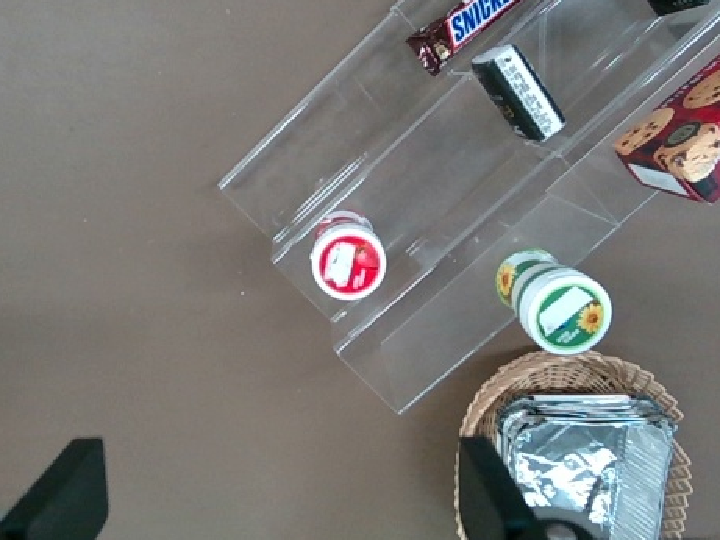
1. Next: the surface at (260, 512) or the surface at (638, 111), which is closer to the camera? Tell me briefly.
Should be the surface at (638, 111).
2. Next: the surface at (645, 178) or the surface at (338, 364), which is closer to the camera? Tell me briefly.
Should be the surface at (645, 178).
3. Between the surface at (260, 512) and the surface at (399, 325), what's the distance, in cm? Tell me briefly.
Around 27.9 centimeters.
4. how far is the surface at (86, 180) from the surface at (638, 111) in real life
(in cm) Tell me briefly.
It's about 49.0 centimeters.
